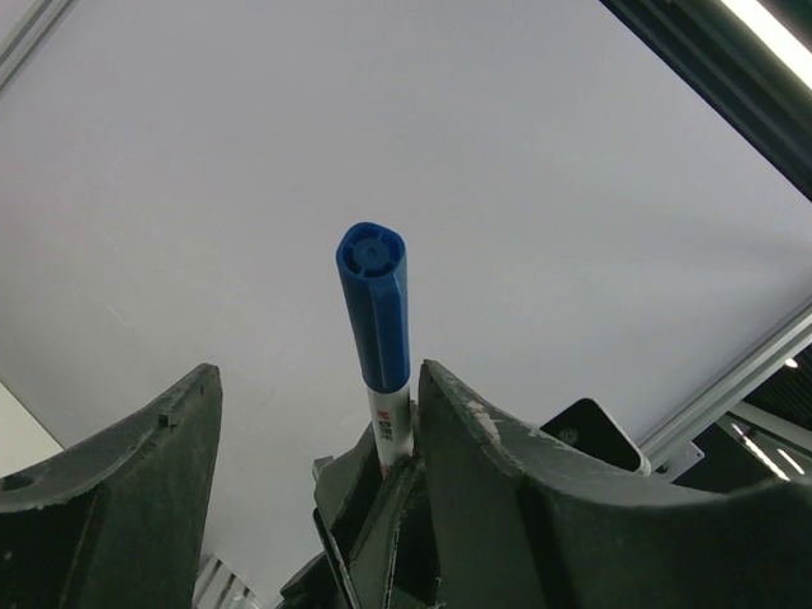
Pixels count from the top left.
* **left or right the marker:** Right.
